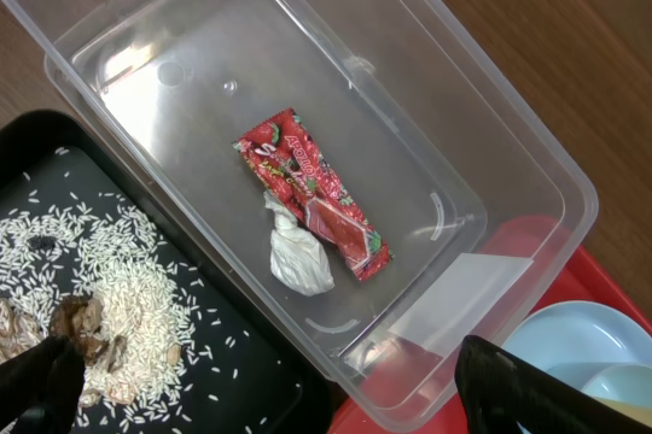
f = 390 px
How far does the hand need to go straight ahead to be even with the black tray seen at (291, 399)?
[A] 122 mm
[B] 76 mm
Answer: [A] 122 mm
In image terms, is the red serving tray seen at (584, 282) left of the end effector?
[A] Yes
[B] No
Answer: [B] No
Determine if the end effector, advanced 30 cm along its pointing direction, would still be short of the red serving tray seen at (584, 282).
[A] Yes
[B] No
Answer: [B] No
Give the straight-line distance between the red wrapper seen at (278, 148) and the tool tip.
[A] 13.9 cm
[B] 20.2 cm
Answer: [B] 20.2 cm
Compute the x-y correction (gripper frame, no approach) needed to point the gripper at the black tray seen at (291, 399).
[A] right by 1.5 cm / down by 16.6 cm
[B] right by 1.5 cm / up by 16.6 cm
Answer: [A] right by 1.5 cm / down by 16.6 cm
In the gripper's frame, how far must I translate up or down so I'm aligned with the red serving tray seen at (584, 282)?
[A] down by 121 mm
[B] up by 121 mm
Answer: [A] down by 121 mm
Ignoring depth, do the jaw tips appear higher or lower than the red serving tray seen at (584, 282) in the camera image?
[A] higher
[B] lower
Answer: [B] lower
